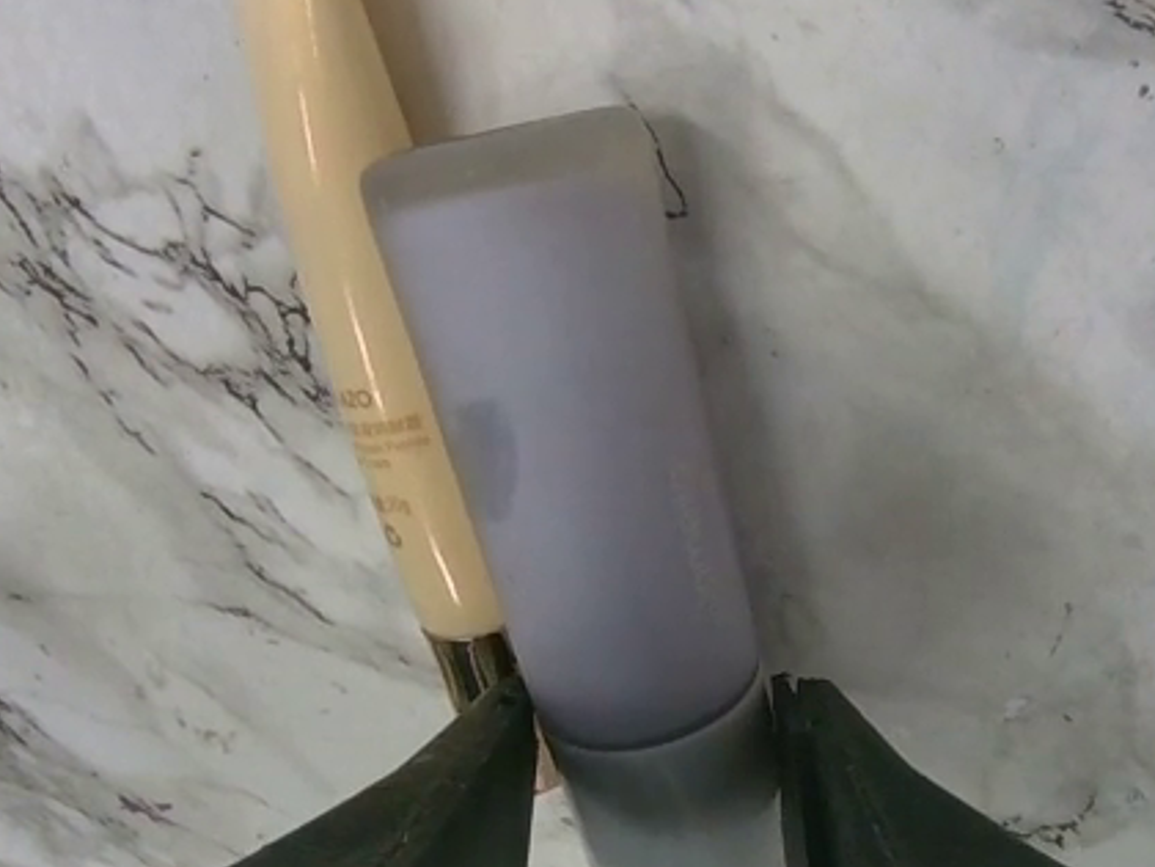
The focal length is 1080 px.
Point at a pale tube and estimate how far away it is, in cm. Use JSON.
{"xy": [521, 238], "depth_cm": 10.5}
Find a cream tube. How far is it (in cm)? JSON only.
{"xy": [331, 114], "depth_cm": 12.0}
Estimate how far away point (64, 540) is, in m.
0.193
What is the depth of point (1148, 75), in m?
0.108
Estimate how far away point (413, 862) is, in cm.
8.4
